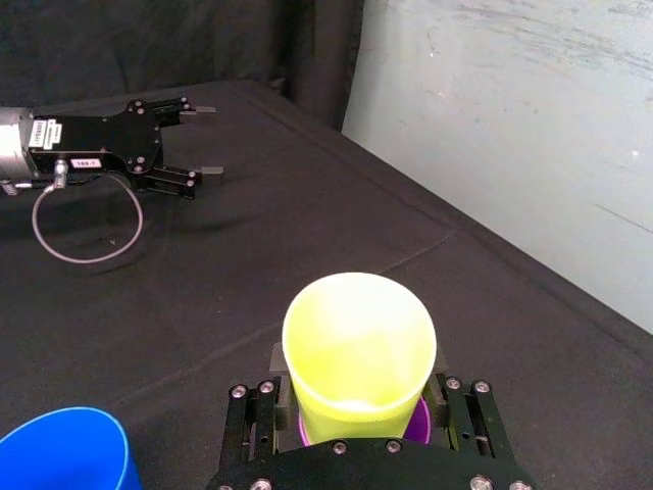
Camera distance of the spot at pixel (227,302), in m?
I'd say 0.353 m.
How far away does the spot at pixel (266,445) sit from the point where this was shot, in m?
Looks like 0.137 m.
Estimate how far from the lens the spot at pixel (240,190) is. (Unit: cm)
49.3 cm or so.
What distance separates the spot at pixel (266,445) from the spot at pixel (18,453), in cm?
Best guess: 13.1 cm.
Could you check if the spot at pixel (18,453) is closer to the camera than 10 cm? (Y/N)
N
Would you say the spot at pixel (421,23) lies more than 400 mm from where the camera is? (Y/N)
Y
